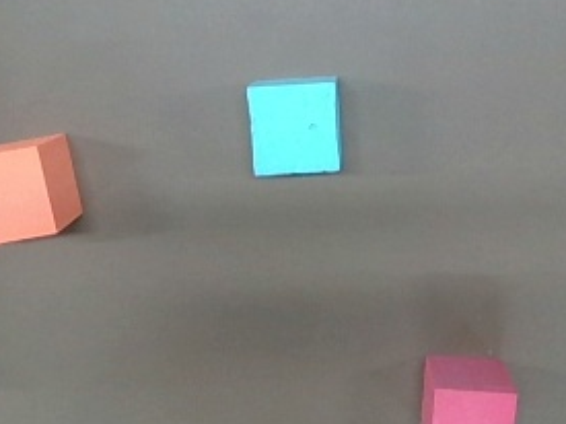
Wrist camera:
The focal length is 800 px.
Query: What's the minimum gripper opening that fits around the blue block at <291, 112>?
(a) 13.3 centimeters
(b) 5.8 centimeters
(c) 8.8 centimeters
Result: (b)
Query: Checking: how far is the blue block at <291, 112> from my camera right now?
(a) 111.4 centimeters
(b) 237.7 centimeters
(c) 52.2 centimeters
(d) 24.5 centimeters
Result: (c)
